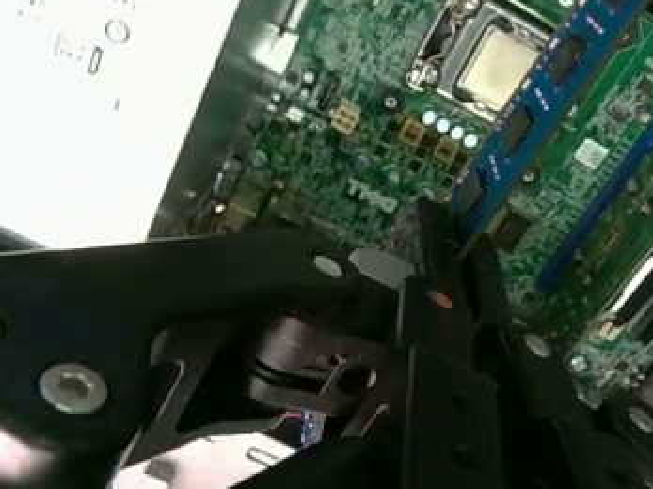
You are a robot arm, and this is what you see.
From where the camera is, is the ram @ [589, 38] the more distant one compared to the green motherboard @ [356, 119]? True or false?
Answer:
False
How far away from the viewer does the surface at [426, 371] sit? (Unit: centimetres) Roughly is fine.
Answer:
That's 9 centimetres.
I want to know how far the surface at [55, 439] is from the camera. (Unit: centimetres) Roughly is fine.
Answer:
It's 7 centimetres away.
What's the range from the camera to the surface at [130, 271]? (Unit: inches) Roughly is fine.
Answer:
It's roughly 4 inches from the lens.
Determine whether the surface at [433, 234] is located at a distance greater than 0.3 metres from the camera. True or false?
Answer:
False
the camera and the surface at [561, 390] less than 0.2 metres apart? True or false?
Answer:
True
